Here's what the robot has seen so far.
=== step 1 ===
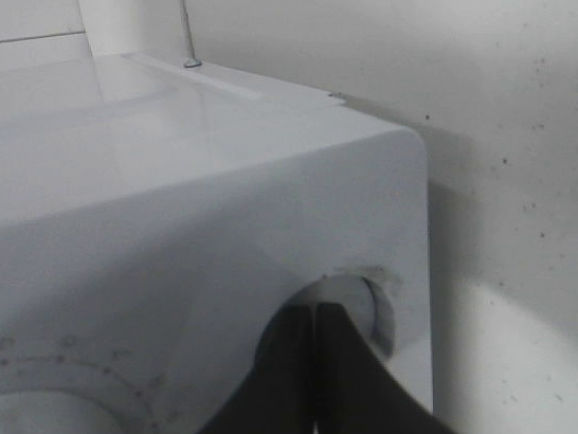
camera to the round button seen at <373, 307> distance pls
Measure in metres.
about 0.120 m

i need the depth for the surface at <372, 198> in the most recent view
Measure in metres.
about 0.111 m

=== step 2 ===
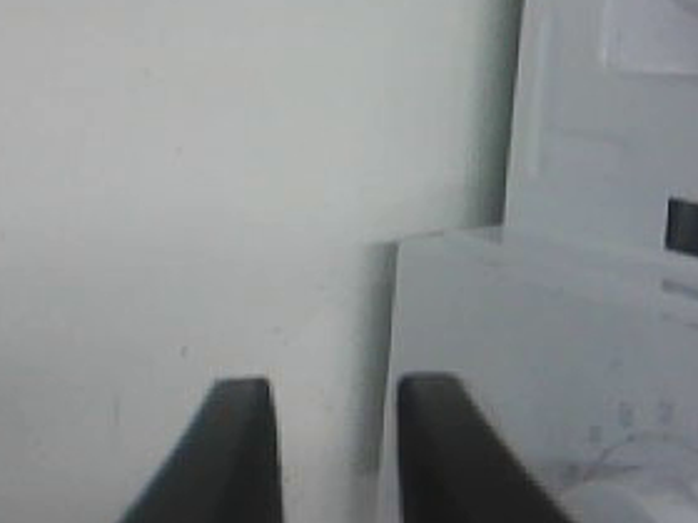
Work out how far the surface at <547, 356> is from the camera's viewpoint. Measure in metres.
about 0.271 m

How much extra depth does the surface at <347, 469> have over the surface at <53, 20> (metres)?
about 0.079 m

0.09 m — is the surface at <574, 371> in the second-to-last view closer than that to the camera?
no

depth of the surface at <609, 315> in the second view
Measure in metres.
about 0.257 m

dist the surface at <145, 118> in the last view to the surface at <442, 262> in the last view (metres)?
about 0.078 m

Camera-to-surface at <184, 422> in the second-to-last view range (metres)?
about 0.105 m

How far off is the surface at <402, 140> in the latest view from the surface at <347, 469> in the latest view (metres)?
about 0.090 m

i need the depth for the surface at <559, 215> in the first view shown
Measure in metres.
about 0.107 m

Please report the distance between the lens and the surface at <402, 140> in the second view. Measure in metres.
about 0.325 m

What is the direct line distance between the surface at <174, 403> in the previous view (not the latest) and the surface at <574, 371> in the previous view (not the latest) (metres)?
about 0.083 m

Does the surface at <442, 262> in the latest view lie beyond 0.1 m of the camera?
yes

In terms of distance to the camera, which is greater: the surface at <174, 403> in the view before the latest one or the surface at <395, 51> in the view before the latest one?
the surface at <395, 51> in the view before the latest one

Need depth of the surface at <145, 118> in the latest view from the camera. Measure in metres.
about 0.281 m

